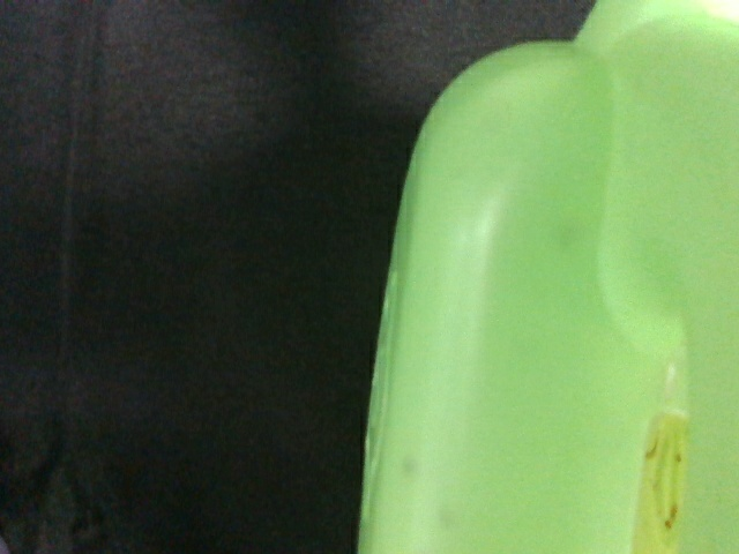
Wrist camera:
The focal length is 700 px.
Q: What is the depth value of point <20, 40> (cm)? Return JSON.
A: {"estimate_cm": 16.2}
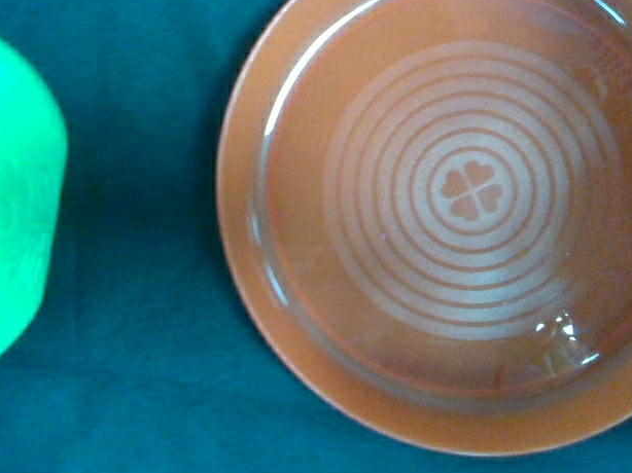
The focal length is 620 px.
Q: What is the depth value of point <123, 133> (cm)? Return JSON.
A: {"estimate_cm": 23.8}
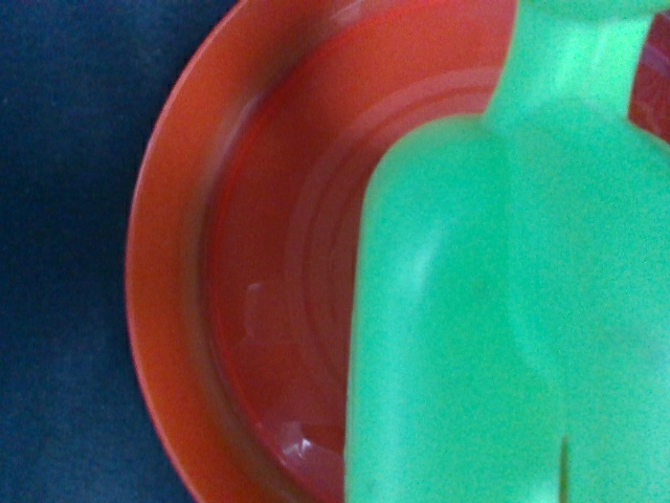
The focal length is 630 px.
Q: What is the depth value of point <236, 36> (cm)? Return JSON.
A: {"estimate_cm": 15.9}
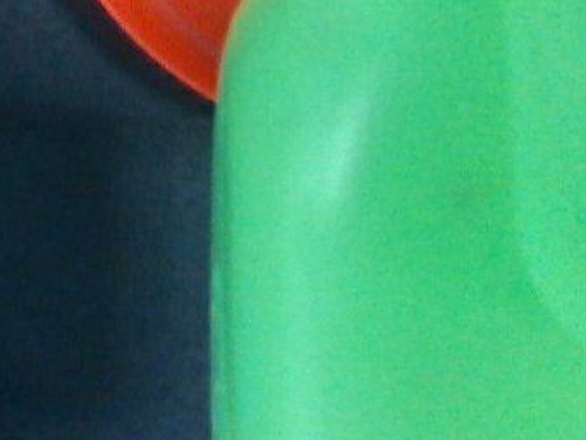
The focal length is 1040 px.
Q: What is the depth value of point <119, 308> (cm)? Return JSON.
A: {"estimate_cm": 27.9}
